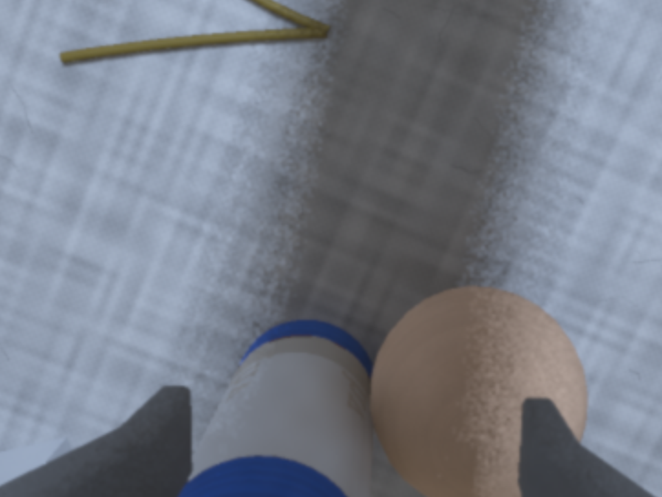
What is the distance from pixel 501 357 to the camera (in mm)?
204

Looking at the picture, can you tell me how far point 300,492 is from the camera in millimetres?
170

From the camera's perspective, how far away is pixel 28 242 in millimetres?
268

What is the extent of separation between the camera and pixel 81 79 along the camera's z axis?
0.829ft

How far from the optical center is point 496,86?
24.1 cm

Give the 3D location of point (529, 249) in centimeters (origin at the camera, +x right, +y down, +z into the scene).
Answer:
(6.9, 0.0, 25.4)

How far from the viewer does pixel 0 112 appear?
25.8 cm

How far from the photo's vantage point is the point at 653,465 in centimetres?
27.1

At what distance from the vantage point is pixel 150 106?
253 mm

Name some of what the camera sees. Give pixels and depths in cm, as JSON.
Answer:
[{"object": "bottle", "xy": [273, 488], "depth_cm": 16.8}, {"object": "ball", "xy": [470, 393], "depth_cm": 20.2}]
